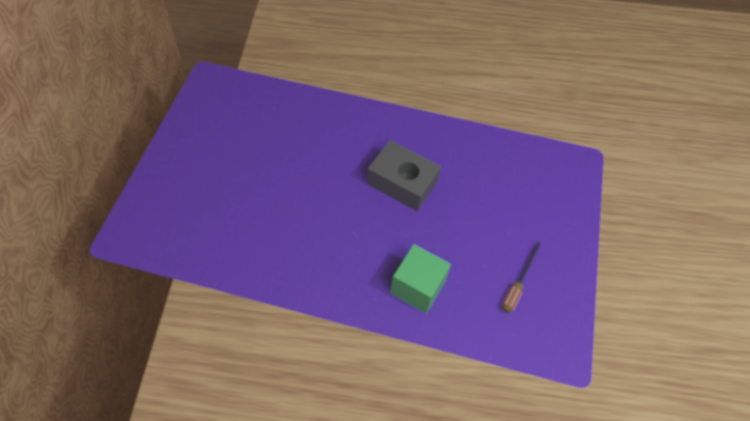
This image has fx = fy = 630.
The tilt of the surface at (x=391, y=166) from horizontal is 1 degree.
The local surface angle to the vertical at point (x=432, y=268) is 90 degrees.
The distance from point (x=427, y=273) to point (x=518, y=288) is 124 mm.
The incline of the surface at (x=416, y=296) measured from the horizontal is 89 degrees.
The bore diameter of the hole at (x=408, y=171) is 30 mm.
